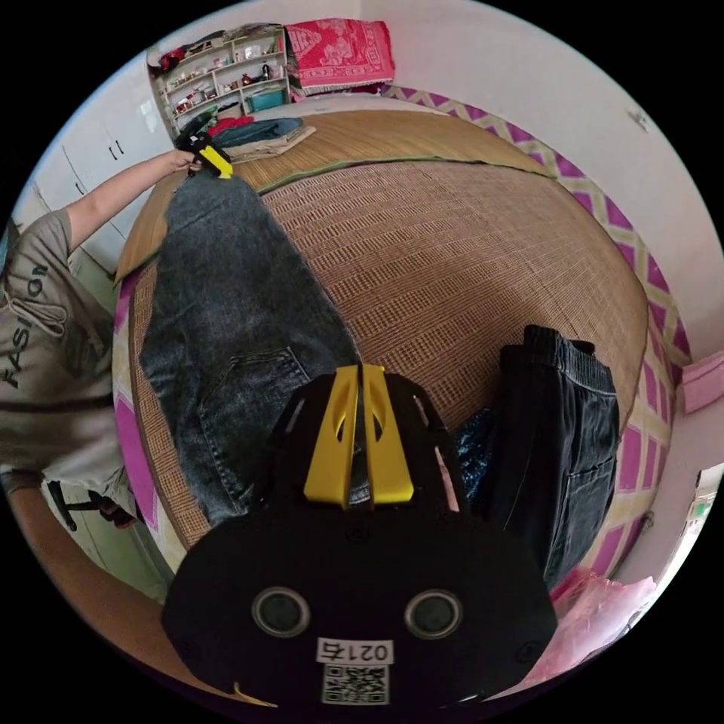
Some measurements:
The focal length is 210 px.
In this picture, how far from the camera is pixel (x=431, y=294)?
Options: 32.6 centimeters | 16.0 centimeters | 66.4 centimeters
32.6 centimeters
